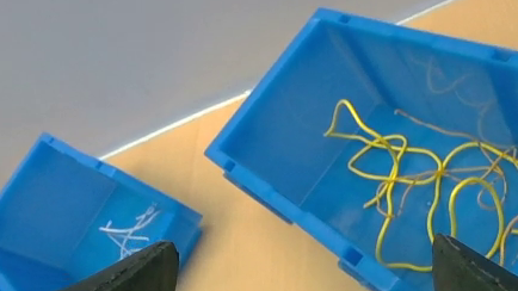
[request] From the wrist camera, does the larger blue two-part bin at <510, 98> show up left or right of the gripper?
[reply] Pretty sure it's right.
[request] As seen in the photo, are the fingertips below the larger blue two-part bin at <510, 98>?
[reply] Yes.
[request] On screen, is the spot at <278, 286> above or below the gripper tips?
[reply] In the shot, the spot at <278, 286> is below the gripper tips.
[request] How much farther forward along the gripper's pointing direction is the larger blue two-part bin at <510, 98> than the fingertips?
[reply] Still 143 millimetres.
